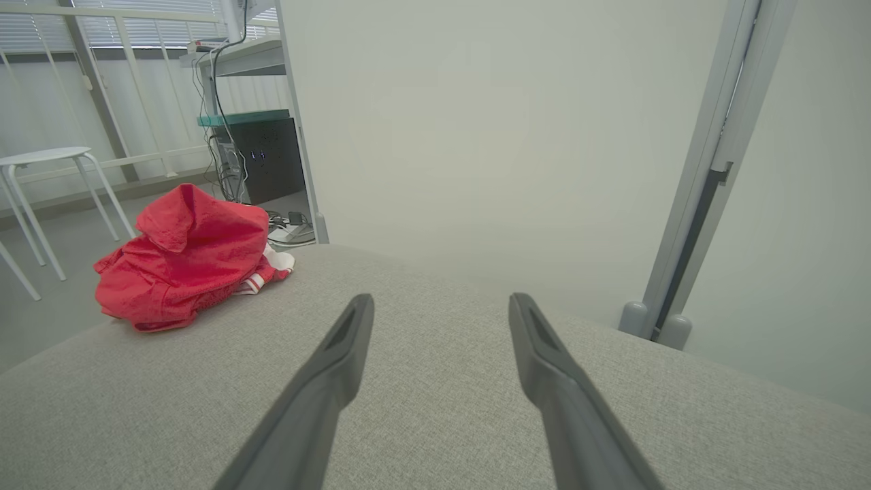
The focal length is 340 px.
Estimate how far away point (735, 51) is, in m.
0.417
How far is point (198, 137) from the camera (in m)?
2.681
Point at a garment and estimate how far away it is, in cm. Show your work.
Location: (182, 266)
Edge pixels: (153, 202), (209, 306)
Size in pixels = √((209 - 153)² + (306 - 202)²) = 118 px
True size ≈ 12.9 cm
Depth = focal length · true size / size in pixels = 340 · 12.9 / 118 = 37.2 cm
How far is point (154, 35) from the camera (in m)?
2.353
